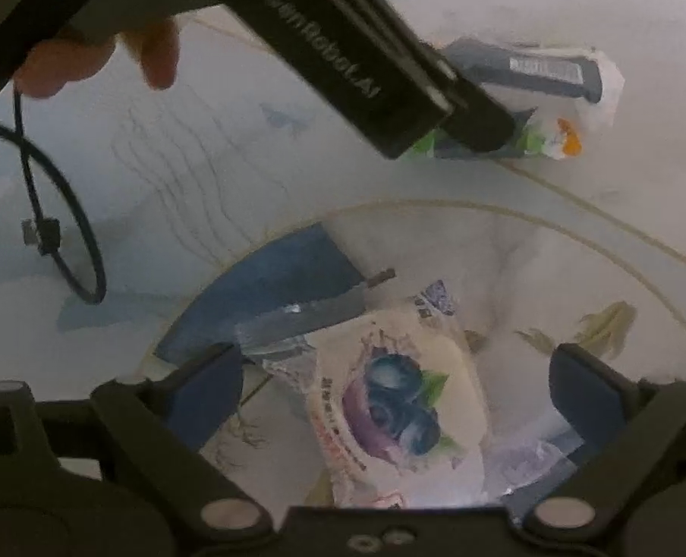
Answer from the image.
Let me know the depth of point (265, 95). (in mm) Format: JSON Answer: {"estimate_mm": 296}
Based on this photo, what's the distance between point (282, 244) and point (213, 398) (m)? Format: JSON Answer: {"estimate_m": 0.137}
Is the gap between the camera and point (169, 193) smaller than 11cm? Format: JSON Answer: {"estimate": false}
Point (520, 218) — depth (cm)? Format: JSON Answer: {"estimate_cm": 24.7}
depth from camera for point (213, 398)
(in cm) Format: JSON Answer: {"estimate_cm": 11.4}
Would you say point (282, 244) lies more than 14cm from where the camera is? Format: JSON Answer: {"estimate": true}
